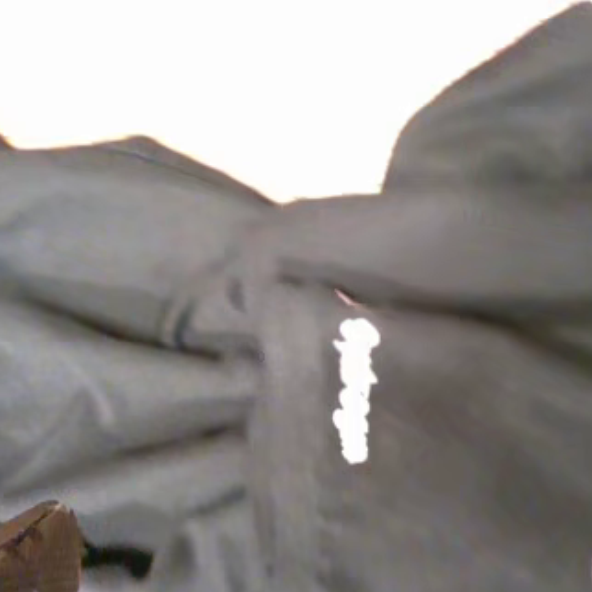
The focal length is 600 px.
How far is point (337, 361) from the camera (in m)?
0.235
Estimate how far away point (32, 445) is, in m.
0.289
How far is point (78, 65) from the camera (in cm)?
26.5
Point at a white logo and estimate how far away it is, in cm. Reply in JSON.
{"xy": [361, 335], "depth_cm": 23.2}
